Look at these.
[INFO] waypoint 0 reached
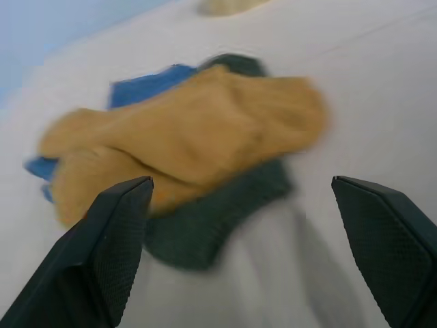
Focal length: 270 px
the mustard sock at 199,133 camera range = 15.5 cm
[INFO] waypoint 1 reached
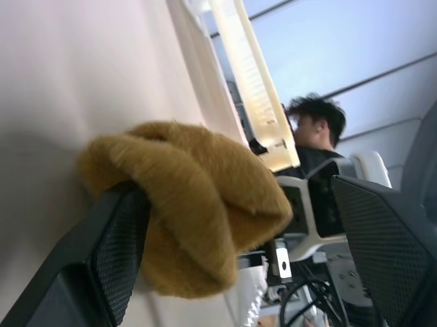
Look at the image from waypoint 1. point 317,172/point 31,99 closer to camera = point 31,99
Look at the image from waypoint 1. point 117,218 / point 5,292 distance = 4.0 cm
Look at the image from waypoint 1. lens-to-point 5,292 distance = 7.4 cm
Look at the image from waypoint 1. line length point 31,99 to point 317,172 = 16.6 cm
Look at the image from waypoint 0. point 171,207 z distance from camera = 14.5 cm
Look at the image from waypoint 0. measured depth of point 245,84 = 18.5 cm
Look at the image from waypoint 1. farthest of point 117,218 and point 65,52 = point 65,52
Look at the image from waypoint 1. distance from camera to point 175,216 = 9.1 cm
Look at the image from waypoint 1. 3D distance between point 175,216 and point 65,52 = 10.5 cm
